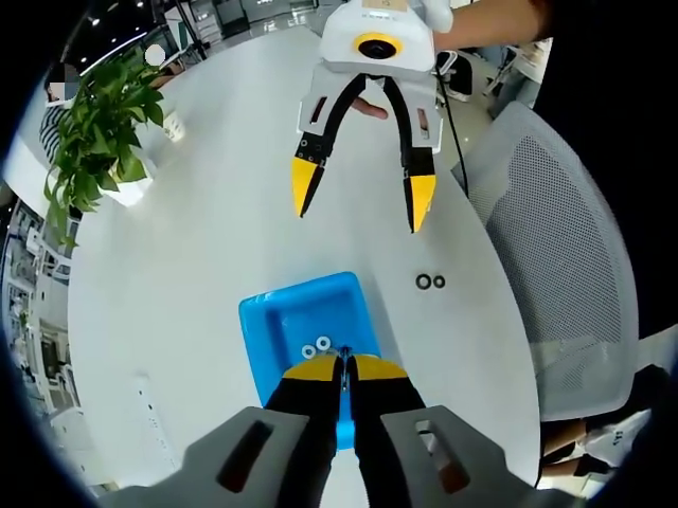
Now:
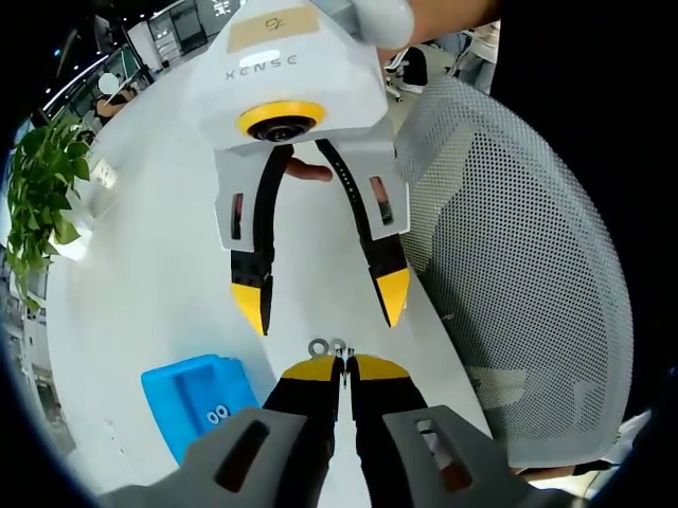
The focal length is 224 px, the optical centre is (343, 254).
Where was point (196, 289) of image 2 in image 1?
[308, 228]
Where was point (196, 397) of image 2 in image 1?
[292, 331]
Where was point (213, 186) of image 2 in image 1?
hidden
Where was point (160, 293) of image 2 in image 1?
[259, 231]
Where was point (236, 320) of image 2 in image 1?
[352, 255]
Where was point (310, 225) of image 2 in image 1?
hidden
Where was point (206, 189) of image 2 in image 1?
hidden
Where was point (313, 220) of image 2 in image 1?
hidden
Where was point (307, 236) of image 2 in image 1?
hidden
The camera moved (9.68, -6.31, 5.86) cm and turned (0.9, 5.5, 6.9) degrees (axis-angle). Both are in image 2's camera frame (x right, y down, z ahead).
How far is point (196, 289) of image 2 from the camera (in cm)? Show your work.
Match in image 1: (308, 228)
Lens distortion: too large to triangulate
Estimated depth ≈ 21.9 cm
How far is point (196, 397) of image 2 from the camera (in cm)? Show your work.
Match in image 1: (292, 331)
Lens distortion: too large to triangulate
Estimated depth ≈ 17.2 cm
